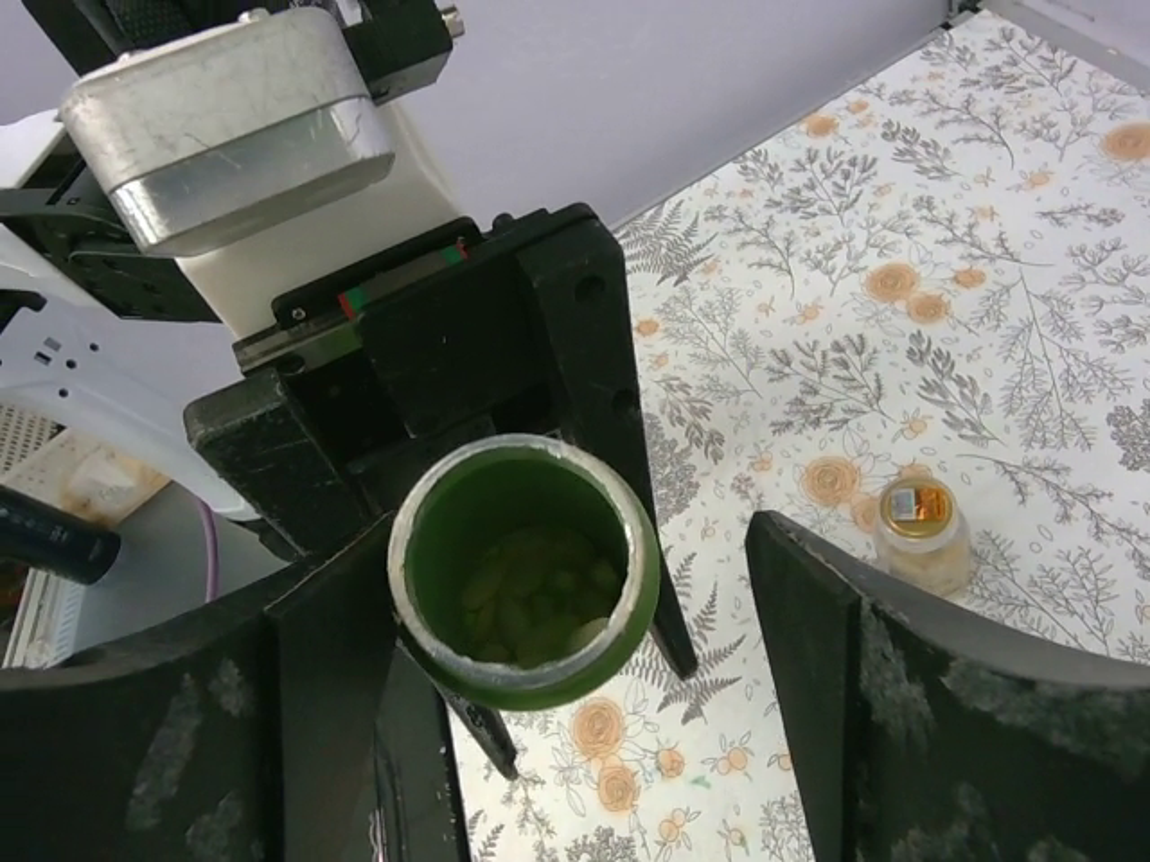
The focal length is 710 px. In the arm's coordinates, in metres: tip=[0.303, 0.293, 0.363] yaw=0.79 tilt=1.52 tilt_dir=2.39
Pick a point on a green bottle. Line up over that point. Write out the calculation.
Green bottle: at (525, 548)
Going straight down, the gripper lands at: (573, 530)
Gap right in the image ≈ -0.013 m
Gap up in the image ≈ 0.000 m
Image right, in the arm's axes = (cos(yaw), sin(yaw)) = (cos(0.79), sin(0.79)) = (0.704, 0.710)
Image up, in the arm's axes = (-sin(yaw), cos(yaw)) = (-0.710, 0.704)
Move = gap right × image right + gap up × image up = -0.013 × (0.704, 0.710) + 0.000 × (-0.710, 0.704) = (-0.009, -0.009) m
New position = tip + move = (0.303, 0.293) + (-0.009, -0.009) = (0.294, 0.284) m
Length of the move = √((-0.009)² + (-0.009)²) = 0.013 m
Already lined up (within 0.02 m)? 0.013 < 0.02, so yes
